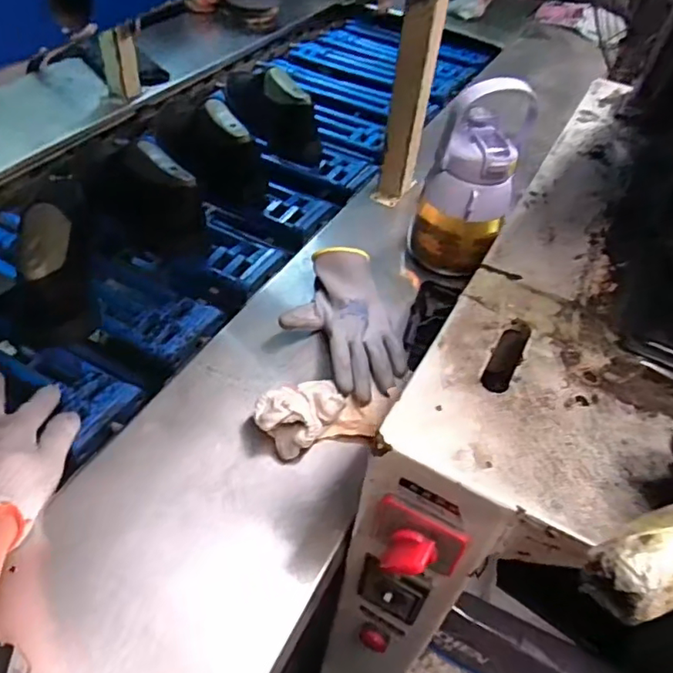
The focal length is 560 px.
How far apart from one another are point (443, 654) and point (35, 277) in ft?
1.948

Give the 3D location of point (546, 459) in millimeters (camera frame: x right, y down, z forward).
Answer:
(132, 77, 353)

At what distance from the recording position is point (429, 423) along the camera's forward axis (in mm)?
364

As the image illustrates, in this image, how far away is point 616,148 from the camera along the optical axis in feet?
2.192

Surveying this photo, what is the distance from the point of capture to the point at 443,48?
1436 millimetres

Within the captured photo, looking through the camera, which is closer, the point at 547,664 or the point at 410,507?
the point at 410,507

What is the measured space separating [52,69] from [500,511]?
110.8 cm

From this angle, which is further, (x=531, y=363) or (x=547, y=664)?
(x=547, y=664)

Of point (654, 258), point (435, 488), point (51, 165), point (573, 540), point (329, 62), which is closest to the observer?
point (573, 540)

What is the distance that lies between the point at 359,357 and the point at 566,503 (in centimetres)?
27.1

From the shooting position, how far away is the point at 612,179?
626 millimetres

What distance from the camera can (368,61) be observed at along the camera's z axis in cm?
133.8

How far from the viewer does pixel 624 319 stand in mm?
450

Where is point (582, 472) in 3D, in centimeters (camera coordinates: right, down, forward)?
(15.2, 8.4, 34.8)

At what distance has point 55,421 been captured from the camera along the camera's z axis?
20.61 inches

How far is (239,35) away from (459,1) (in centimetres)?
60.0

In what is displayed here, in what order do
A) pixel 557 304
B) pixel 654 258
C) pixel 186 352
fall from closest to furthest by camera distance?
1. pixel 557 304
2. pixel 654 258
3. pixel 186 352

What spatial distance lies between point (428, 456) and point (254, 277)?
0.437m

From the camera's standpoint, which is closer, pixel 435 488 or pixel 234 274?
pixel 435 488

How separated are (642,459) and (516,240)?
0.229m

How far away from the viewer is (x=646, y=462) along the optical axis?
0.358 metres

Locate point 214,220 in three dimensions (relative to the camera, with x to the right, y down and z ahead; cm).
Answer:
(-17.5, -16.7, 79.6)

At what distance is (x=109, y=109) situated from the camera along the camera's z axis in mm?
967
